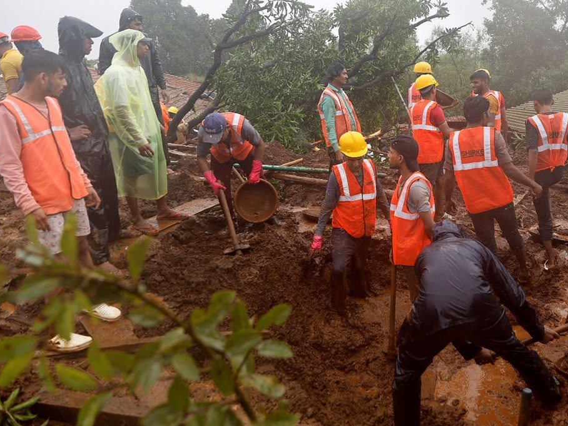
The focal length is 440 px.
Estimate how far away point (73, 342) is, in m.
3.059
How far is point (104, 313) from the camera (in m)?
3.467
